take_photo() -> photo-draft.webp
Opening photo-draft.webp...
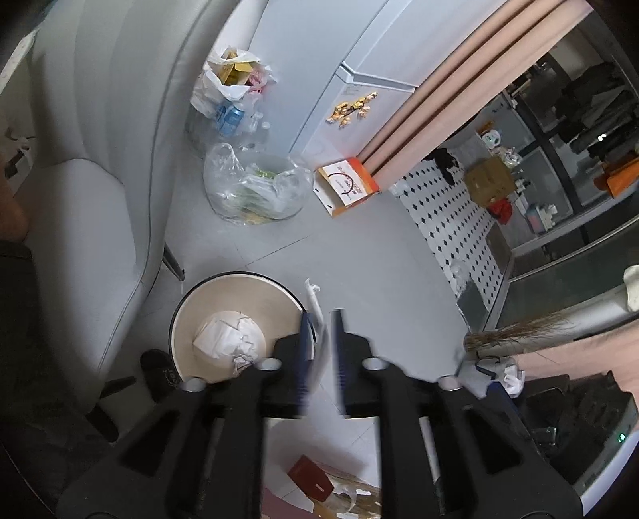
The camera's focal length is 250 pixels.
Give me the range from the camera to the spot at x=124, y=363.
51.7 centimetres
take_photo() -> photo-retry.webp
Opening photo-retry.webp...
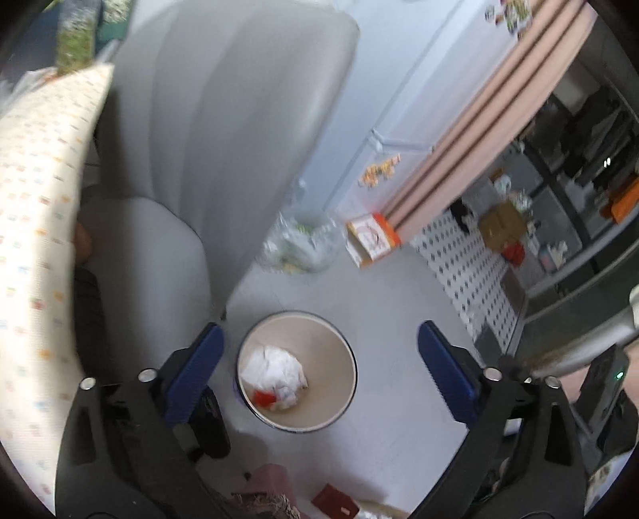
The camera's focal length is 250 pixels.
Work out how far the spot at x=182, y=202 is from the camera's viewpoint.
43.9 centimetres
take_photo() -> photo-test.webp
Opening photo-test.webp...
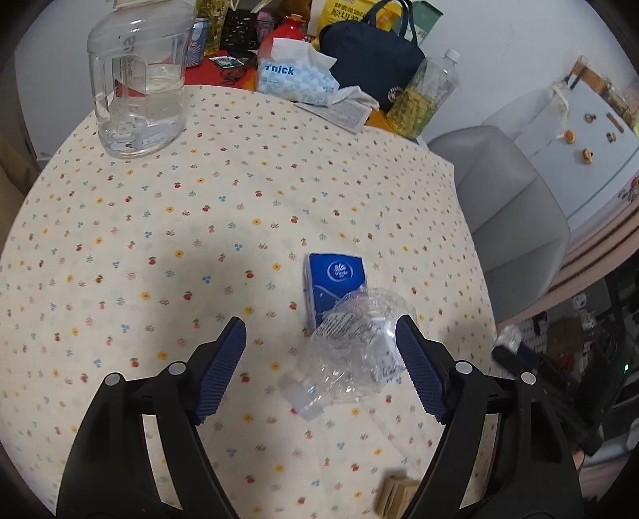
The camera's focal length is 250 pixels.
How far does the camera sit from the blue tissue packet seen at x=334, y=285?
20.7 centimetres
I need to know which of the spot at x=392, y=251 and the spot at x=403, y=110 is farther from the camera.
The spot at x=403, y=110
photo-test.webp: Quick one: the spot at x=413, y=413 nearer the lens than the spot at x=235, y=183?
Yes
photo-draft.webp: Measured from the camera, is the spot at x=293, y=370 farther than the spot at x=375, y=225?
No
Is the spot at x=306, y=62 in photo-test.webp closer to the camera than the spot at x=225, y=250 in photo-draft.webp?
Yes
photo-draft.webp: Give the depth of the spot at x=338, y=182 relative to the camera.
101.2 centimetres
